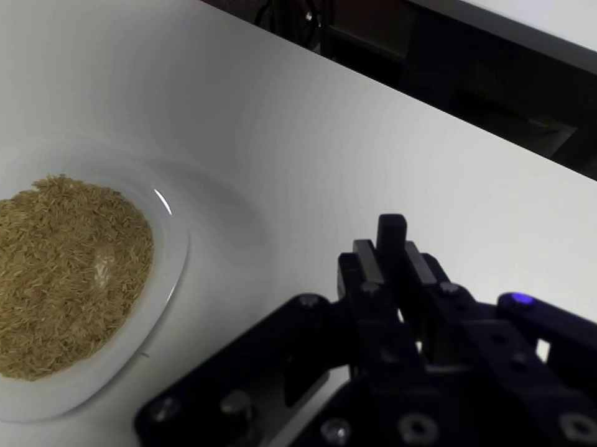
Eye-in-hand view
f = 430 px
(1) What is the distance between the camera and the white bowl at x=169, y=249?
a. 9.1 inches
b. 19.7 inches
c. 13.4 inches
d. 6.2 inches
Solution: c
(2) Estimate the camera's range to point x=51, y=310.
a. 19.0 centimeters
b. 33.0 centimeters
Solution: b
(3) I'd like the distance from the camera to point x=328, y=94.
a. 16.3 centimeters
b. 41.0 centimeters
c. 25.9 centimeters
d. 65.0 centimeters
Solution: b
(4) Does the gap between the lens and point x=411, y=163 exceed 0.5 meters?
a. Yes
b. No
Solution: b
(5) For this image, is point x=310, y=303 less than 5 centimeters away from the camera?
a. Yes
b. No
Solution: b
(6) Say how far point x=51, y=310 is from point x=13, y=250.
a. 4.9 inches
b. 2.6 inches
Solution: b
